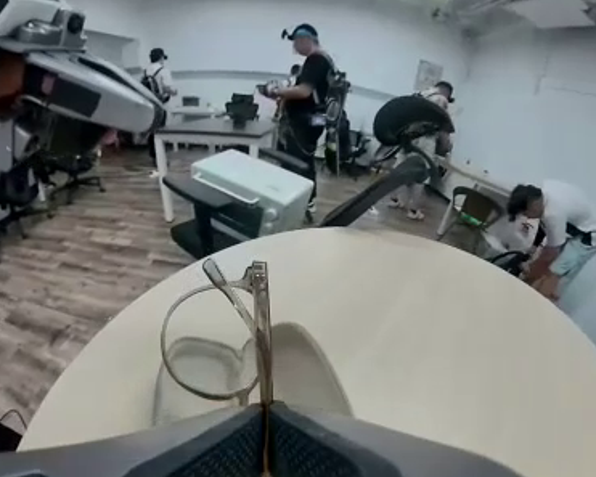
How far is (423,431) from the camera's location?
18.3cm

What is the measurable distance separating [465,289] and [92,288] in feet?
5.446

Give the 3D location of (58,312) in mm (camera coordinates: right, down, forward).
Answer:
(-1284, 342, 896)

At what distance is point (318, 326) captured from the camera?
0.932ft

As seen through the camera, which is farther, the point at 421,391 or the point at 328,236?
the point at 328,236

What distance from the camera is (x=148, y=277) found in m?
1.259

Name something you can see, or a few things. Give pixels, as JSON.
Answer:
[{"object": "case", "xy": [312, 365]}]

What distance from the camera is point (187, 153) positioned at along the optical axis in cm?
353.8

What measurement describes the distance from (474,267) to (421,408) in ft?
1.342

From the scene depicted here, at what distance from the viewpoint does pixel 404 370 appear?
246mm

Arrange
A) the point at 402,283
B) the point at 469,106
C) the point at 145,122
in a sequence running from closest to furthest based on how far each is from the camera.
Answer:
the point at 145,122 < the point at 402,283 < the point at 469,106

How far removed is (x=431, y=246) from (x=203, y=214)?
2.003 feet

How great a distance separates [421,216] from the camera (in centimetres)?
283.0

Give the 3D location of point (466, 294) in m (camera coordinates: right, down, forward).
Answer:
(0.313, 0.091, 0.396)

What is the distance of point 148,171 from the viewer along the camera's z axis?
2737mm

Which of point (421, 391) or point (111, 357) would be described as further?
point (421, 391)

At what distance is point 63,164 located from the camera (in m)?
1.710

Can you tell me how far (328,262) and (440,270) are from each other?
23.8cm
